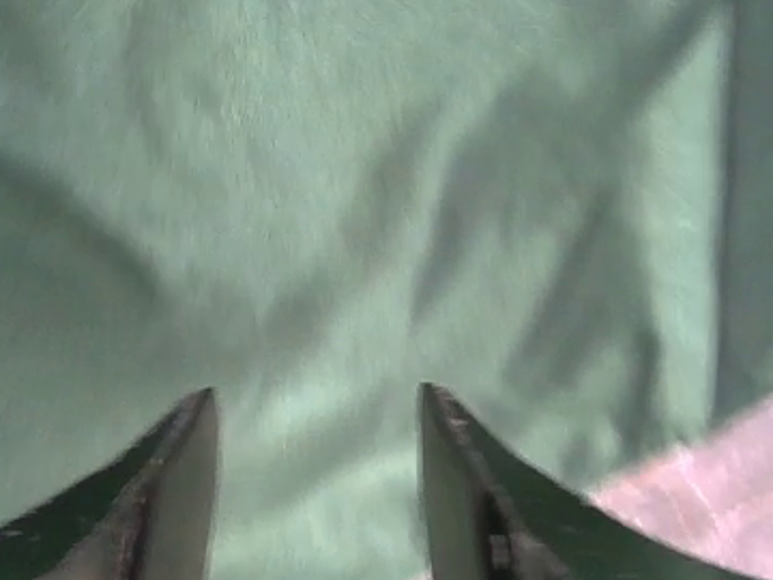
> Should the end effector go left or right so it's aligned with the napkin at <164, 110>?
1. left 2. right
1
